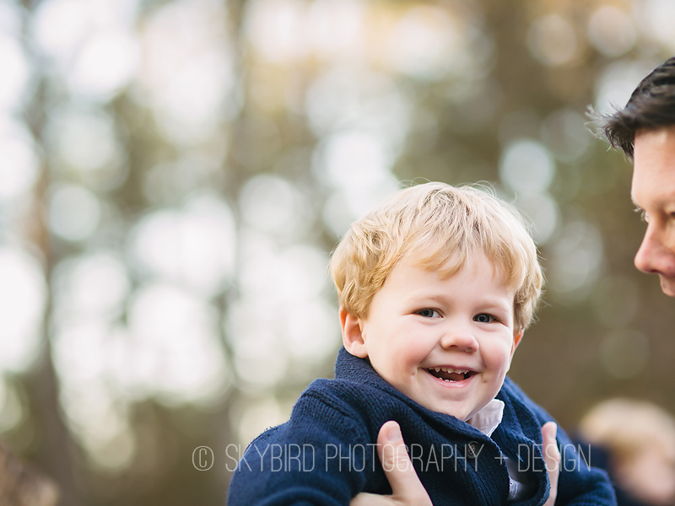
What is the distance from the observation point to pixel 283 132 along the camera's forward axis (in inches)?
476

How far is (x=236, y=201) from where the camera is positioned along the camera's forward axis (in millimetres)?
11487

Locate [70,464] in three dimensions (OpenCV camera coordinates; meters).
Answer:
(-4.48, 3.55, 10.06)

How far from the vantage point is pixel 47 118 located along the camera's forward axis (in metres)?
10.5

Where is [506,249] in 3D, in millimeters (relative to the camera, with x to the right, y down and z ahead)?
(541, -12, 1914)

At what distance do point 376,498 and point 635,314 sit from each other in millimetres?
10327

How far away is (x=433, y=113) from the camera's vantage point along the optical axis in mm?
11544

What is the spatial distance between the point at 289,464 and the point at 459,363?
0.59 m

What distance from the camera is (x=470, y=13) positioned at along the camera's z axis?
1147cm

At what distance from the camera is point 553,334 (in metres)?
10.9

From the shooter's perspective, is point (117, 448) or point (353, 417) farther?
point (117, 448)

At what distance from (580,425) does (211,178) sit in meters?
8.59

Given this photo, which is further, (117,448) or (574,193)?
(117,448)

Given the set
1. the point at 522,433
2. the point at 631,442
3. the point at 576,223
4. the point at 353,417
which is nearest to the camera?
the point at 353,417

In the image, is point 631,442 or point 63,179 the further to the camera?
point 63,179

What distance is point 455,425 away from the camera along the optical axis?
1785mm

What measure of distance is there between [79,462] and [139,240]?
4308mm

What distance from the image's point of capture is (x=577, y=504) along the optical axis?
2.05 metres

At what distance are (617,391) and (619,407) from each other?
624 centimetres

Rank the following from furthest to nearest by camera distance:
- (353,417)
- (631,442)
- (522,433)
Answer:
(631,442) → (522,433) → (353,417)

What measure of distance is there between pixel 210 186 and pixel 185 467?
634cm

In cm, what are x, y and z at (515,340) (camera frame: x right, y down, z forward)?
(64, 31, 215)

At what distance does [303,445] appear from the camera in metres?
1.62
